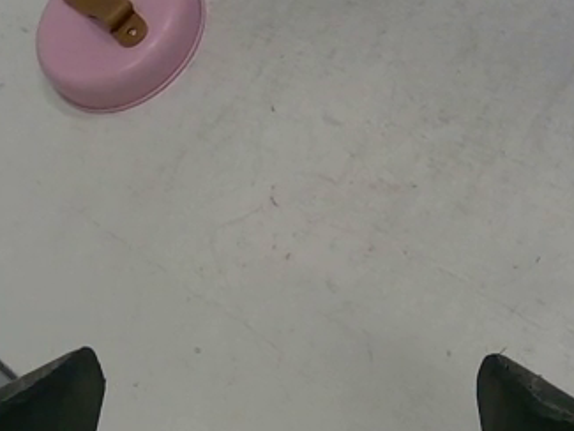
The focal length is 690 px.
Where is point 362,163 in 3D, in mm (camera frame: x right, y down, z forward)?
(39, -26, 362)

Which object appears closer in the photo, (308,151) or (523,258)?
(523,258)

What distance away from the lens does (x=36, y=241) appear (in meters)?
0.417

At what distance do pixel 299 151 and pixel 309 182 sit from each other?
0.021 metres

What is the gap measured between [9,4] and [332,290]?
1.099 ft

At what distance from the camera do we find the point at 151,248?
38.6 cm

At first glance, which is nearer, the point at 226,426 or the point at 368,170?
the point at 226,426

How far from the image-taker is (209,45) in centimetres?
43.2

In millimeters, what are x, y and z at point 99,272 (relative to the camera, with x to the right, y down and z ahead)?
(-105, 33, 391)

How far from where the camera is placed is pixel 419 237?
1.096 ft

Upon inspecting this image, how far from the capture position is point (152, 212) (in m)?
0.396

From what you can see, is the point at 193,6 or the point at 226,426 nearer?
the point at 226,426

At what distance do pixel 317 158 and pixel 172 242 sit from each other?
0.091 metres

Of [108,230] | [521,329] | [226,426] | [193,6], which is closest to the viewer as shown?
[521,329]

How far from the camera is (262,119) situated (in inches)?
15.58

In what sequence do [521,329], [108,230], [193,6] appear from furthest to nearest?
1. [193,6]
2. [108,230]
3. [521,329]

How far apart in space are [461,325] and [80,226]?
0.228m

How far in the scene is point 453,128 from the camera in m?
0.352

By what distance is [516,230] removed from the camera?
0.319 m

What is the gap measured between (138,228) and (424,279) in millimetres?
166

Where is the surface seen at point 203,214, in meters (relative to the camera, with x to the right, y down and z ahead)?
(-0.045, 0.000, 0.383)

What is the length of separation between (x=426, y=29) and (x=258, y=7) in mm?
106

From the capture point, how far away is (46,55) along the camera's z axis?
1.466 ft
